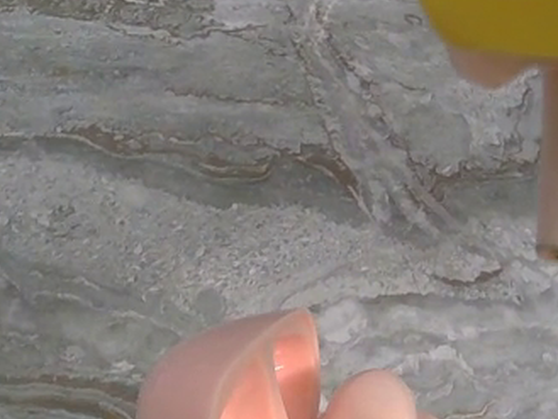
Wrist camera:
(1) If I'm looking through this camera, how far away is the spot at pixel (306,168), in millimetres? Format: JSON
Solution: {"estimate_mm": 304}
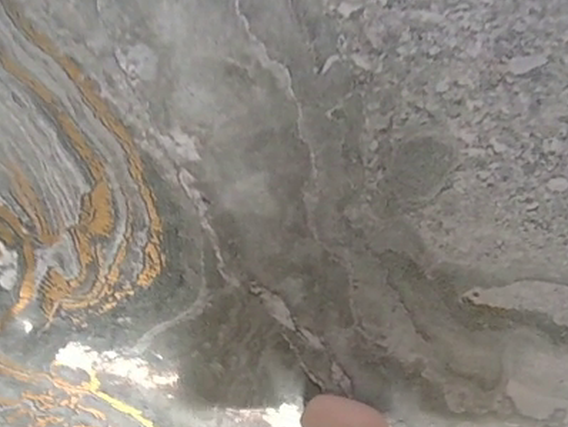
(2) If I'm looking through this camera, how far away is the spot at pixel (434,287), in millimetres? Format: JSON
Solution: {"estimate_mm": 98}
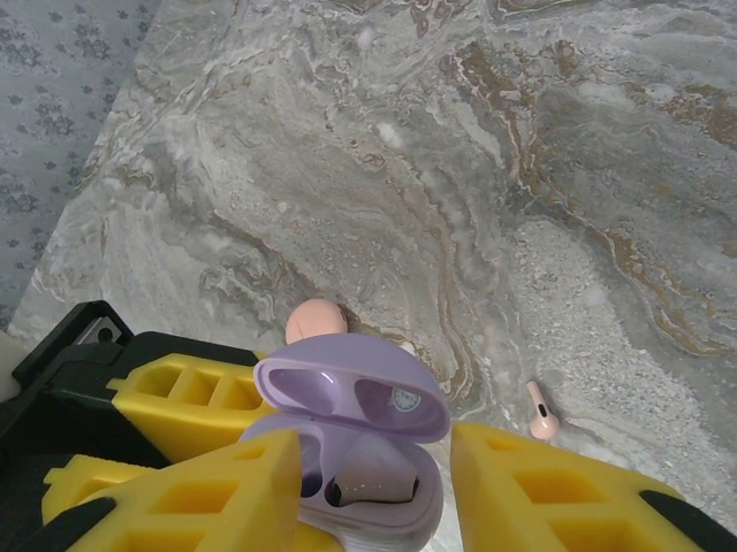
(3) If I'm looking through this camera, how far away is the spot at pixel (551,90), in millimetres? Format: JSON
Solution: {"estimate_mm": 313}
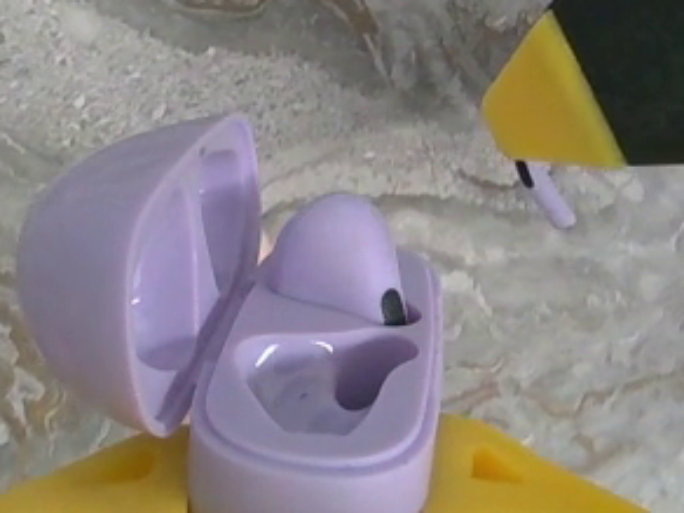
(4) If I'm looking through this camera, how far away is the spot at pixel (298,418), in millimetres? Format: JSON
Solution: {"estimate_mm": 82}
